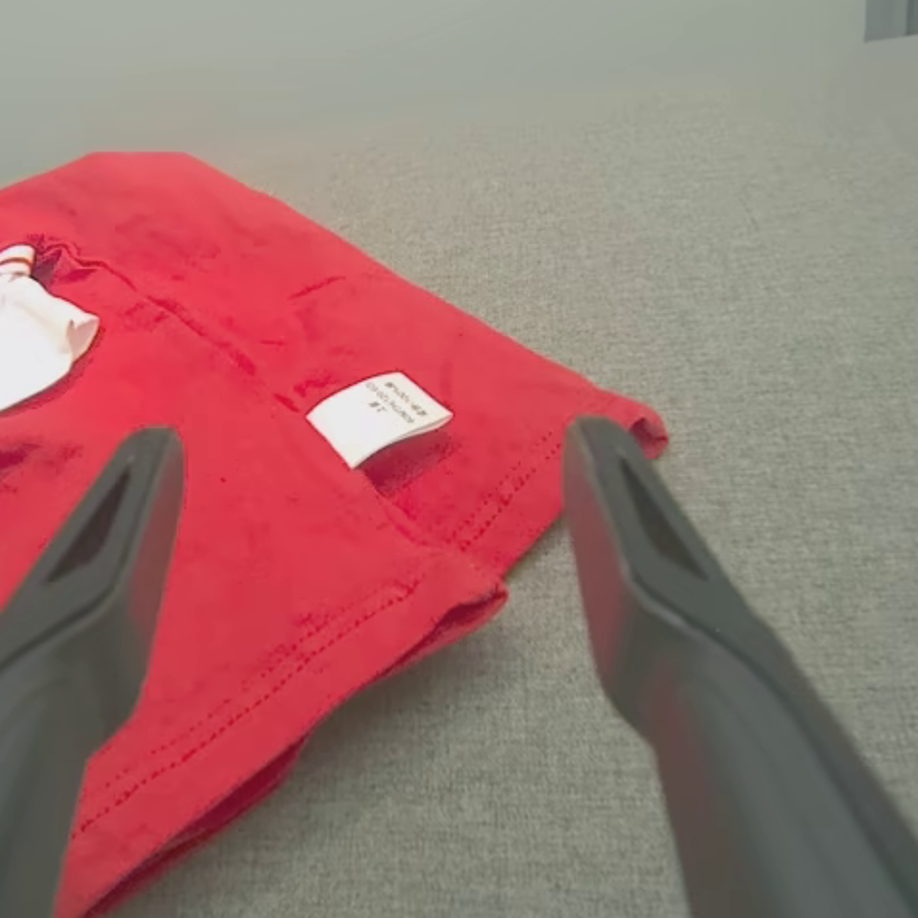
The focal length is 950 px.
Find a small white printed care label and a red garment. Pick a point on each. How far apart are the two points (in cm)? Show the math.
Small white printed care label: at (383, 411), depth ≈ 24.4 cm
Red garment: at (338, 561), depth ≈ 20.8 cm
Difference across the image ≈ 3.3 cm
Depth difference = 24.4 − 20.8 = 3.6 cm
Straight-line distance = √(difference across the image² + depth difference²) = √(3.3² + 3.6²) = 4.9 cm
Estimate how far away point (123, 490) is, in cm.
9.6
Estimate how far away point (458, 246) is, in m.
0.34
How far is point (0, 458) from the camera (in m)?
0.27
